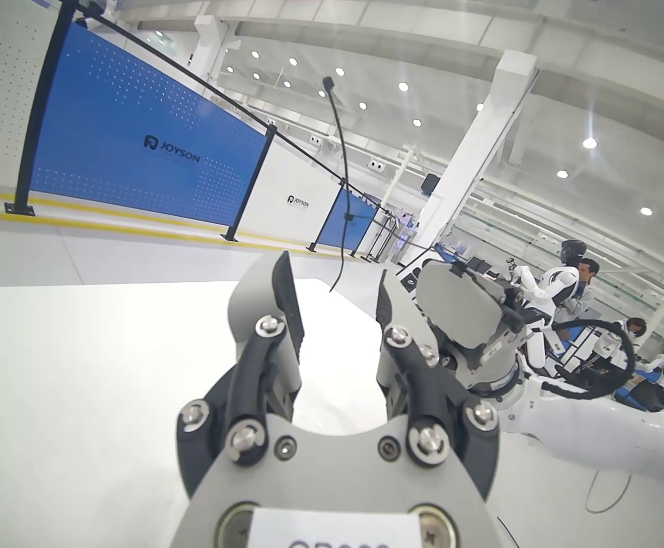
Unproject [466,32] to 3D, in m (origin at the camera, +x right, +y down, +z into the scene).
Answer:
(1.943, -3.648, 3.440)

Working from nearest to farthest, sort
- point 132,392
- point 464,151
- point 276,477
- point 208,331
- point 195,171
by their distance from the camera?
1. point 276,477
2. point 132,392
3. point 208,331
4. point 195,171
5. point 464,151

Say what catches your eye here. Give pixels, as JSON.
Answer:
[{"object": "zip tie", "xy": [344, 154]}]

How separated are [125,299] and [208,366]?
0.166m

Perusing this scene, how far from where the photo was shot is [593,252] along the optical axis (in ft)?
14.129

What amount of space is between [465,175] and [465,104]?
1699 millimetres

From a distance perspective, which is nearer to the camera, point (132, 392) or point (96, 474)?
point (96, 474)

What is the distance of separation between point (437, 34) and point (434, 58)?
1.510 ft

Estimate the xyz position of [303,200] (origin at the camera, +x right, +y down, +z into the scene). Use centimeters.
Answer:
(-40.6, -91.3, 303.1)

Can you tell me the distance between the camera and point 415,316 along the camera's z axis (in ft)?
0.313

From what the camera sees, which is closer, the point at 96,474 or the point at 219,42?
the point at 96,474

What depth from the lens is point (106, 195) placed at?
157.0cm

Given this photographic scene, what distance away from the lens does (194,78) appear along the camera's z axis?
162.6 cm

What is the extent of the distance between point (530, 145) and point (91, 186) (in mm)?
6142

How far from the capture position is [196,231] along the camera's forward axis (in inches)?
87.42

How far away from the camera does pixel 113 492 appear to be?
16.9 centimetres

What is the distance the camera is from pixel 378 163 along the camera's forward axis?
5399 mm

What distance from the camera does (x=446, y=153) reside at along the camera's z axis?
16.129 ft
